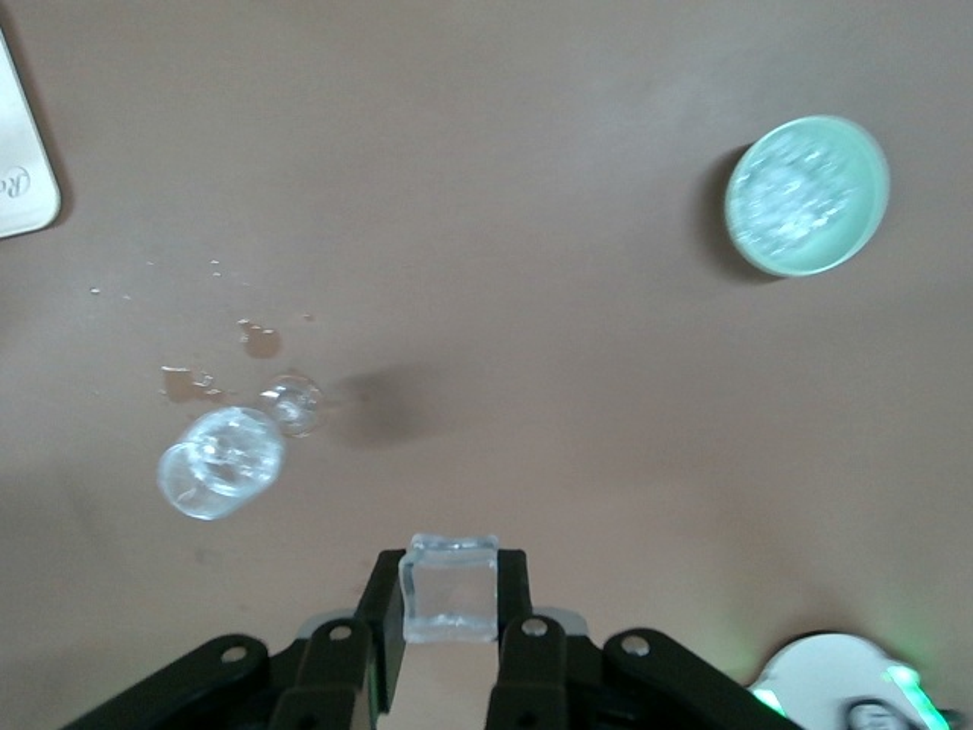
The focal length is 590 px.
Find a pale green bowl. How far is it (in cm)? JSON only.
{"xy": [843, 236], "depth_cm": 53.1}
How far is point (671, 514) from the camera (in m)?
0.641
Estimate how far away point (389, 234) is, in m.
0.584
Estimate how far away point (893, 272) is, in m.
0.575
